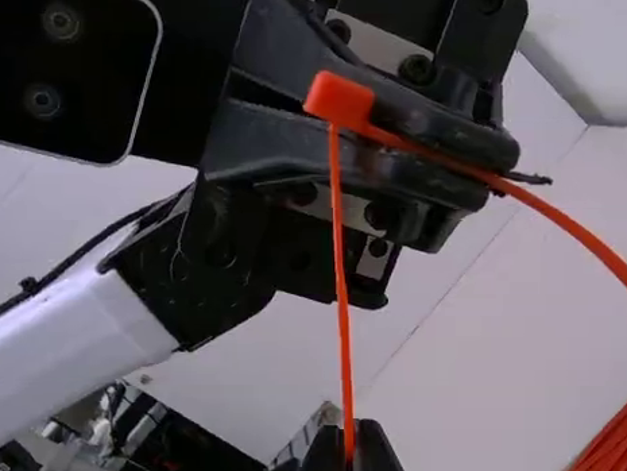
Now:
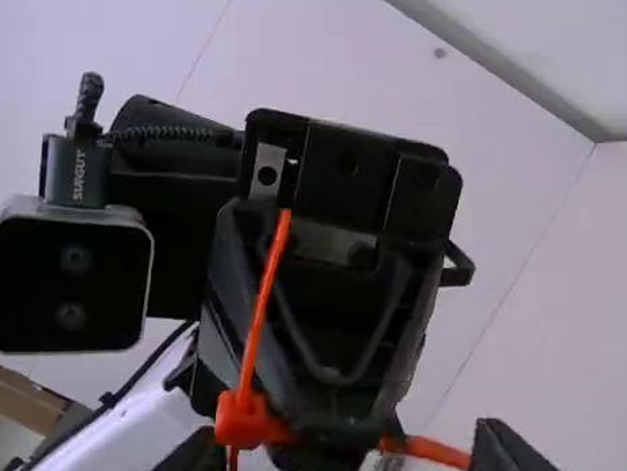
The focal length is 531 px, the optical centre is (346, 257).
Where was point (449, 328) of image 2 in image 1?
[408, 289]
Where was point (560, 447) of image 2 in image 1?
[503, 422]
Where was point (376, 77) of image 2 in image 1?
hidden
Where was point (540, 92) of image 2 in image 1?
[542, 59]
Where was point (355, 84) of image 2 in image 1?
hidden
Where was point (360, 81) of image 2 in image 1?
hidden
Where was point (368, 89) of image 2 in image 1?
hidden
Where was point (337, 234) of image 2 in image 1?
moved
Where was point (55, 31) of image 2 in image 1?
out of view
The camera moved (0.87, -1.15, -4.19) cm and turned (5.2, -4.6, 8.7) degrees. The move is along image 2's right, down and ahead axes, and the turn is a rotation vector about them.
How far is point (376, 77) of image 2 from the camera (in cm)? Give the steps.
Same point in image 1: hidden, so can't triangulate
Estimated depth: about 80.0 cm
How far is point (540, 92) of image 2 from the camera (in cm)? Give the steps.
Same point in image 1: (542, 59)
Lens distortion: small
Without the rotation = (542, 59) rotated by (-5.2, 4.6, -8.7) degrees = (556, 77)
Disparity in x = 556 - 540 = 16 px
Pixels from centre = 556 - 346 = 210 px
Depth = (focal length * move right - pixels from centre * move ahead) / disparity = (531 * 0.87 - 210 * (-4.19)) / 16 = (461.97 - (-879.9)) / 16 = 1341.87 / 16 = 83.9 cm
